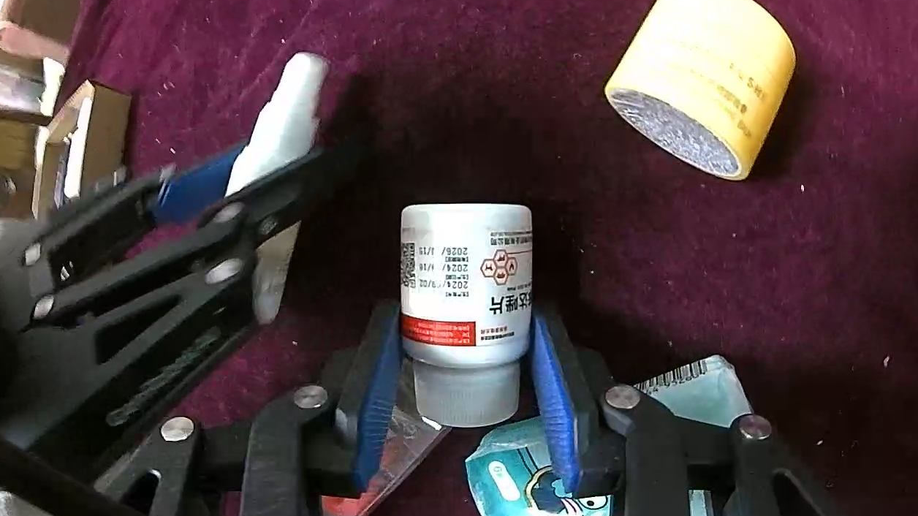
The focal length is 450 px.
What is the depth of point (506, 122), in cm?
13.8
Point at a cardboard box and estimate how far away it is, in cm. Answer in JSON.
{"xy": [85, 134], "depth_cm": 25.1}
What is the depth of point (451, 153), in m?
0.145
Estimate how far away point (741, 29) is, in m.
0.079
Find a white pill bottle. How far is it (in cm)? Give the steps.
Pixel: (467, 259)
Edge pixels: (401, 315), (530, 315)
Span in the image = 530 - 401 = 129 px
Real span ≈ 3.2 cm
Distance = focal length * real span / span in the image = 450 * 3.2 / 129 = 11.2 cm
